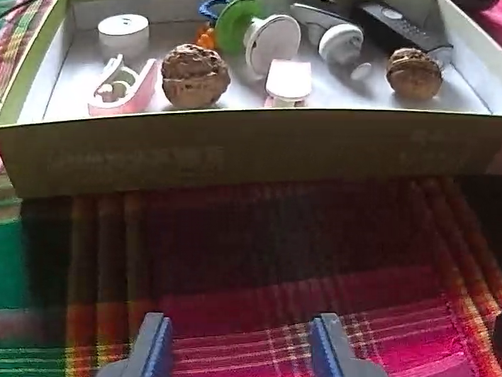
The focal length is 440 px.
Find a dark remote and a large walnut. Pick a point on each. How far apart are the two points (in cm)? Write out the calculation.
Dark remote: at (398, 25), depth ≈ 22.5 cm
Large walnut: at (196, 77), depth ≈ 17.4 cm
Offset across the image ≈ 12.2 cm
Depth offset = 22.5 - 17.4 = 5.1 cm
Distance = √(offset across the image² + depth offset²) = √(12.2² + 5.1²) = 13.2 cm
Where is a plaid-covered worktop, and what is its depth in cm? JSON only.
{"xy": [256, 243], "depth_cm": 15.1}
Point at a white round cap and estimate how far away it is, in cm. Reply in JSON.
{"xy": [123, 29], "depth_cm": 20.6}
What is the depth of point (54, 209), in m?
0.154
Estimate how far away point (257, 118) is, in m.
0.140
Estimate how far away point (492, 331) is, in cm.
13.1
